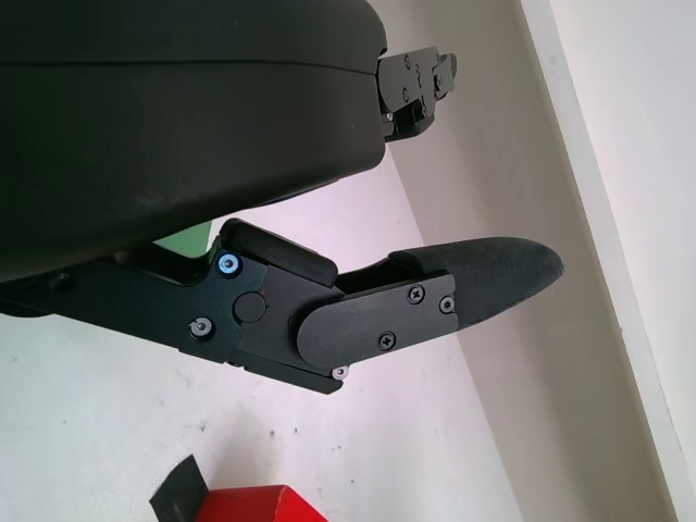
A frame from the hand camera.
I need to know if the spot at (x=572, y=382) is closer than 0.43 meters to the camera. no
What's the z-distance of the spot at (x=583, y=492) from the camera? ~0.62 meters
How far from the spot at (x=35, y=476) is the spot at (x=463, y=489)? ~0.47 meters
i need the depth for the spot at (x=647, y=276) ~0.50 meters
